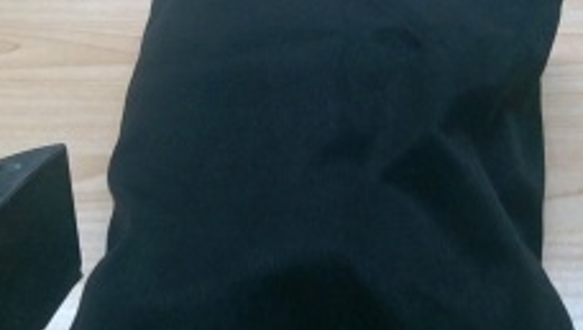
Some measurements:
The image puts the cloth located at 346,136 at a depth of 5.6 in.
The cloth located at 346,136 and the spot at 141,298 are 2.5 in apart.
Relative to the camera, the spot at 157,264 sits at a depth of 5.4 in.
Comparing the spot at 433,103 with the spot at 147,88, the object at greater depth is the spot at 147,88.
